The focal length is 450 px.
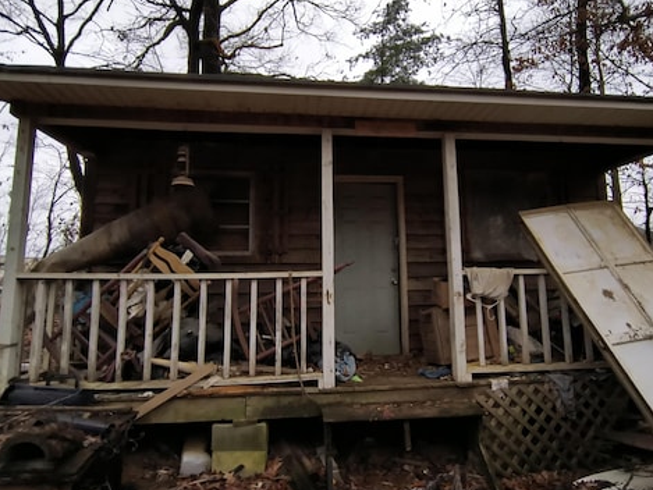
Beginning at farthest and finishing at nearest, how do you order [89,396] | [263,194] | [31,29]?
[31,29]
[263,194]
[89,396]

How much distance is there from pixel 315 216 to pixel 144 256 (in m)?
2.06

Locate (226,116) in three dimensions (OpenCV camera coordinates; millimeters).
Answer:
(-912, -1186, 4098)

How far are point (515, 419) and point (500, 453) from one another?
0.32 m

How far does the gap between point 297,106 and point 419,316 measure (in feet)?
9.62

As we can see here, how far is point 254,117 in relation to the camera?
413cm

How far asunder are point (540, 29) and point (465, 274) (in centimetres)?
826

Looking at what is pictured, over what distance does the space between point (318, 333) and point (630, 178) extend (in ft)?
34.9

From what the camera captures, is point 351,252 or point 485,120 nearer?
point 485,120

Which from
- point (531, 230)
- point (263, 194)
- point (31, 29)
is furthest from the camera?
point (31, 29)

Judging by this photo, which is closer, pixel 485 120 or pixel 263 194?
pixel 485 120

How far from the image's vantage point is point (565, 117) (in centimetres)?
424

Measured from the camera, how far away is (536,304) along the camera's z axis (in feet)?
17.5

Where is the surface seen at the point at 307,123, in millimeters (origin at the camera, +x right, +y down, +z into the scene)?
(-175, -1143, 4149)

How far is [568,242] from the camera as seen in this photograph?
4285 millimetres

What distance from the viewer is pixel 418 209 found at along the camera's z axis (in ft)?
19.0

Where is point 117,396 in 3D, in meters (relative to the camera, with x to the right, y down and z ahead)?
(-1.73, 1.25, 3.85)

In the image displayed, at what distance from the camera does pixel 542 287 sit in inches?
170

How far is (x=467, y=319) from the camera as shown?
4.63 m

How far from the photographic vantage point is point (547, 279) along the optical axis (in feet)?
18.5

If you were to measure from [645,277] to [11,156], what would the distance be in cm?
1545

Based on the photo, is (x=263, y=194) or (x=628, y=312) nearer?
(x=628, y=312)

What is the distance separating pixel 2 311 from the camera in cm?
382
